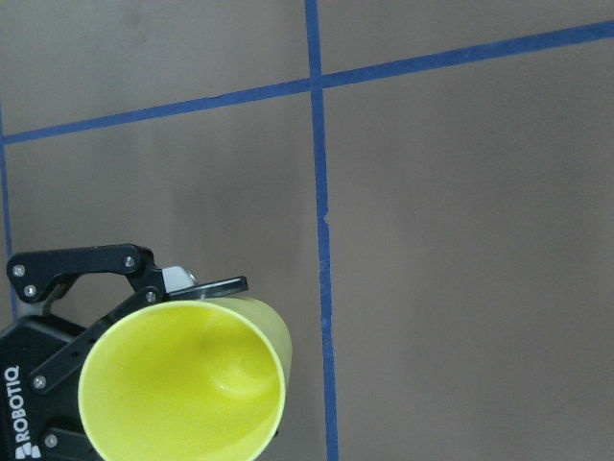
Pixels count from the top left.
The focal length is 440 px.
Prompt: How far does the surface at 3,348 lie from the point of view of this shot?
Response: Approximately 199 millimetres.

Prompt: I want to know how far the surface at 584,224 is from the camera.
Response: It's roughly 273 millimetres from the lens.

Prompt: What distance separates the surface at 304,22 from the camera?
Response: It's roughly 341 millimetres from the lens.

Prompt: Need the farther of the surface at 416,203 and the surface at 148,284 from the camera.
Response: It's the surface at 416,203.

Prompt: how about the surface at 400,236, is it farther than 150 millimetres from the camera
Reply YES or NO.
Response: YES.

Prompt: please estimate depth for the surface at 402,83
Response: About 314 millimetres.

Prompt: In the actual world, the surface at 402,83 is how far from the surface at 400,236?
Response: approx 109 millimetres

